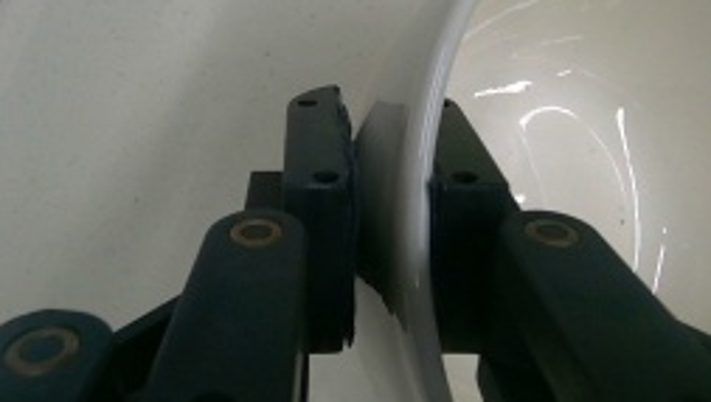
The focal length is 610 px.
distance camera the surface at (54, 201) 14.6 cm.
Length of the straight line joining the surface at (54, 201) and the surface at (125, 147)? 2.1 cm.
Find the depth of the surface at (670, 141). 14.4 cm.
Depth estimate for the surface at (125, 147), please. 14.8 cm.
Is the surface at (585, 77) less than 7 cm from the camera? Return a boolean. False
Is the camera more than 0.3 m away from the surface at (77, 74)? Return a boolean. False
